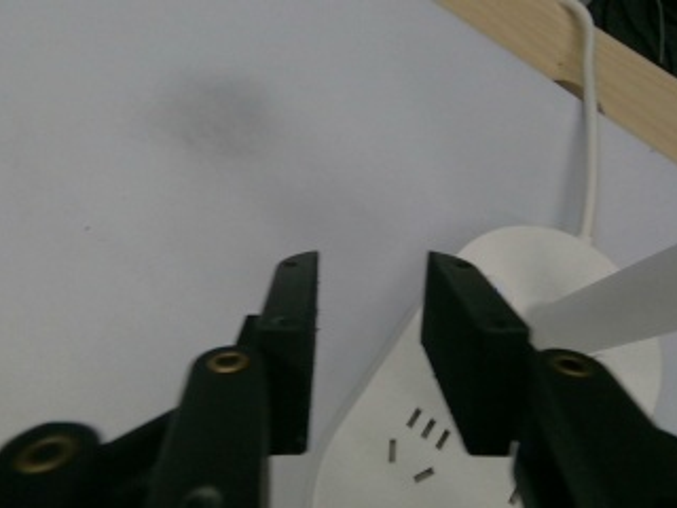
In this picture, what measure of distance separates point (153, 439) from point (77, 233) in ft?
0.575

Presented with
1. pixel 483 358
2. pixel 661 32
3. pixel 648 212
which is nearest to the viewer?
pixel 483 358

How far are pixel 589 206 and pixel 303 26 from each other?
190mm

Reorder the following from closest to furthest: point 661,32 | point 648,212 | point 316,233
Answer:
point 316,233 < point 648,212 < point 661,32

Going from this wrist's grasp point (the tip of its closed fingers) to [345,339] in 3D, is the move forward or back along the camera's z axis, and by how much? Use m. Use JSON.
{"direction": "forward", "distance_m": 0.095}

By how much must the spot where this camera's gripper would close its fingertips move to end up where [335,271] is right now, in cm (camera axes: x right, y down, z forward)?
(-0.7, 0.2, 10.7)

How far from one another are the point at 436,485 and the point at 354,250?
4.22 inches

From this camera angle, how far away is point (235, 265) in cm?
21.4

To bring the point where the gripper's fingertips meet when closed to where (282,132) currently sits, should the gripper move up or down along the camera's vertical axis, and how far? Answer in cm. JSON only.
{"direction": "up", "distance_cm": 7.1}

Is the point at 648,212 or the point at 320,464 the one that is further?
the point at 648,212

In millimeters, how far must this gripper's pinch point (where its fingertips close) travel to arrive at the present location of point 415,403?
81

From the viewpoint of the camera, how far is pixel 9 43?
242 mm

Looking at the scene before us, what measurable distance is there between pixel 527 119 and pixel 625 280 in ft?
0.511

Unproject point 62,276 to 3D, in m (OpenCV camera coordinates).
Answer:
(-0.123, 0.010, 0.201)

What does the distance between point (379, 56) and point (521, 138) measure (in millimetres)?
95

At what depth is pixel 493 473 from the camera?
16.6 cm

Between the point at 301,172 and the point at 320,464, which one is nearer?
the point at 320,464

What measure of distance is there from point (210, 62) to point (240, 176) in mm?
76

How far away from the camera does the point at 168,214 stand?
0.717 ft

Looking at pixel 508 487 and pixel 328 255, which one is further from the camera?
pixel 328 255

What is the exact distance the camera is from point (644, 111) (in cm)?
28.6

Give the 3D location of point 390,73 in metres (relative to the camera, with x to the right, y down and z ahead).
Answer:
(0.030, -0.106, 0.269)

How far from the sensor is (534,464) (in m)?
0.067

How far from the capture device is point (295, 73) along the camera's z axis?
0.260 metres

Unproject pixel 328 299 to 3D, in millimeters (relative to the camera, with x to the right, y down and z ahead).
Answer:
(-5, 21, 214)

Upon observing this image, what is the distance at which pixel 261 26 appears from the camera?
10.60 inches

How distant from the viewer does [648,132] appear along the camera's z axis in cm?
27.9
